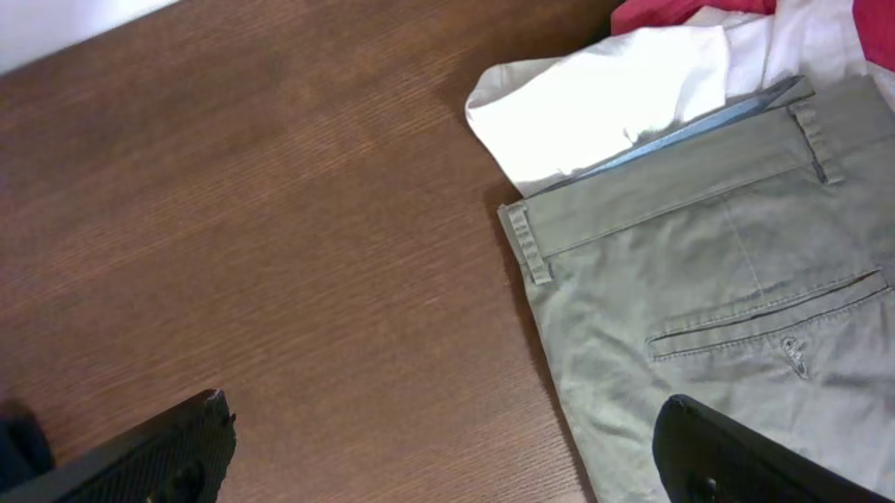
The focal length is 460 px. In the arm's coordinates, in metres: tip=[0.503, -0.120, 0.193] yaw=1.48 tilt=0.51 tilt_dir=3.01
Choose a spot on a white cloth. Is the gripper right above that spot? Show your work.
White cloth: at (561, 111)
Where the gripper would land: (437, 329)
Gap right in the image ≈ 0.072 m
Gap up in the image ≈ 0.132 m
Image right, in the arm's axes = (cos(yaw), sin(yaw)) = (cos(1.48), sin(1.48)) = (0.091, 0.996)
Image up, in the arm's axes = (-sin(yaw), cos(yaw)) = (-0.996, 0.091)
Move = gap right · image right + gap up · image up = 0.072 · (0.091, 0.996) + 0.132 · (-0.996, 0.091) = (-0.125, 0.084) m
New position = tip + move = (0.503, -0.120) + (-0.125, 0.084) = (0.378, -0.036) m
Distance to move = √((-0.125)² + 0.084²) = 0.151 m
Lined up (within 0.02 m)? 0.151 ≥ 0.02, so no
